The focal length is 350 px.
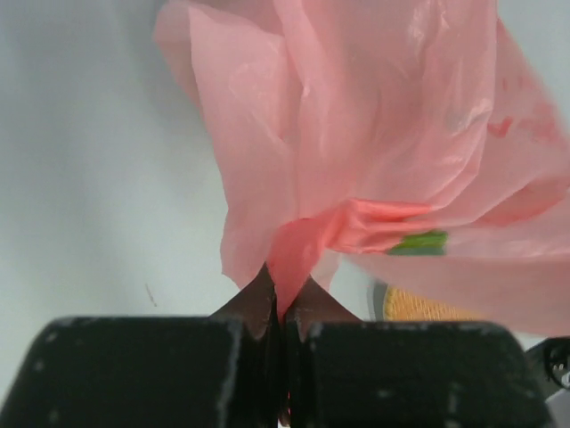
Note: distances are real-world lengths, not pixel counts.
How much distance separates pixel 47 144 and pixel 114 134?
0.165ft

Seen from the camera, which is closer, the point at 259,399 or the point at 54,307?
the point at 259,399

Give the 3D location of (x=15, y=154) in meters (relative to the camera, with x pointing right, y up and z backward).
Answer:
(-0.215, 0.049, -0.272)

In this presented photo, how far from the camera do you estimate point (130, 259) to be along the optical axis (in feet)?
1.05

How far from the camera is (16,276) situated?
0.29 metres

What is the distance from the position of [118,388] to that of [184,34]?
31.5 centimetres

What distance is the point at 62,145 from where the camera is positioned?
0.28 meters

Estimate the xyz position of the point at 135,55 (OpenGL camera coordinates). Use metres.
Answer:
(-0.126, 0.133, -0.285)

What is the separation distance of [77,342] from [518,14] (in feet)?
1.79

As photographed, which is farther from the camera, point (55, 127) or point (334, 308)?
point (55, 127)

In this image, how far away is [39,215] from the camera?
0.939ft

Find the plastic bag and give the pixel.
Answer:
[374,134]

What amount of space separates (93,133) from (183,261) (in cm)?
13.7

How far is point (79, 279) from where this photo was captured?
0.31m

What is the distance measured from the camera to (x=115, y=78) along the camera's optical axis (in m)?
0.28

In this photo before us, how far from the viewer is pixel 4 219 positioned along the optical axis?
0.913 ft

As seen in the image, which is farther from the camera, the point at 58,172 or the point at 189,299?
the point at 189,299

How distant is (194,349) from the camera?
0.107 ft
